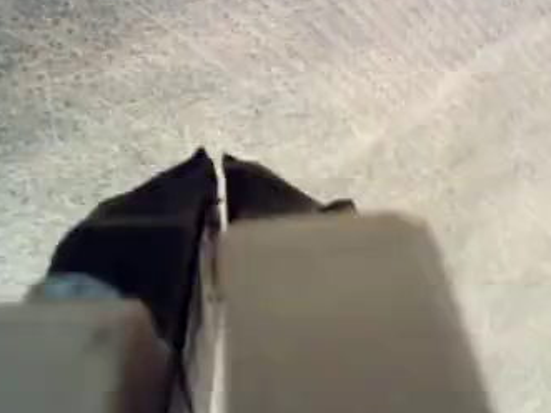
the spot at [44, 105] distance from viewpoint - 86 mm.
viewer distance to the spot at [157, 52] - 91 mm.
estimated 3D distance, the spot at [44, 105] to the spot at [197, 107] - 17 mm.
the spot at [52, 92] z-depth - 86 mm.
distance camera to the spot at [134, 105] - 91 mm.
